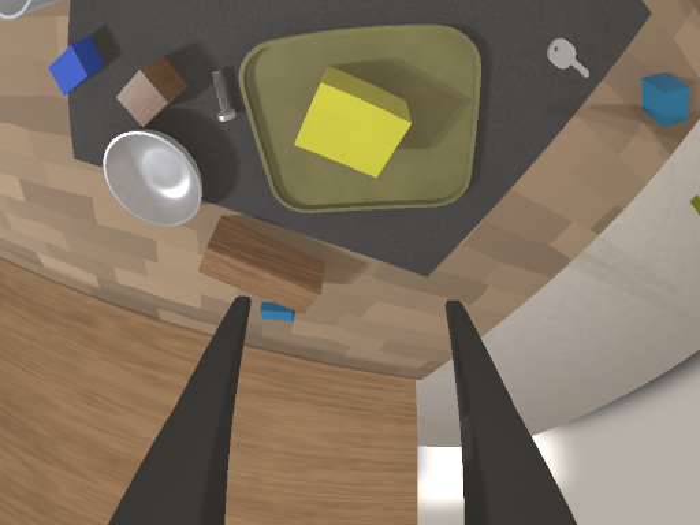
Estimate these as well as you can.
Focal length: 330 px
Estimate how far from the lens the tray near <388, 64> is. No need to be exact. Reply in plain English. That's 9 inches.
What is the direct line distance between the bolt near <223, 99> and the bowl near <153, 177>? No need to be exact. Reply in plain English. 5 inches or so.
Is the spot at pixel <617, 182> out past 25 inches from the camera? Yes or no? No
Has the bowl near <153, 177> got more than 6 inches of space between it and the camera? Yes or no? Yes
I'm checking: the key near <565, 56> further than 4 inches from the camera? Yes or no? Yes
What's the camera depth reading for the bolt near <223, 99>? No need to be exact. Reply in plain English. The depth is 9 inches.
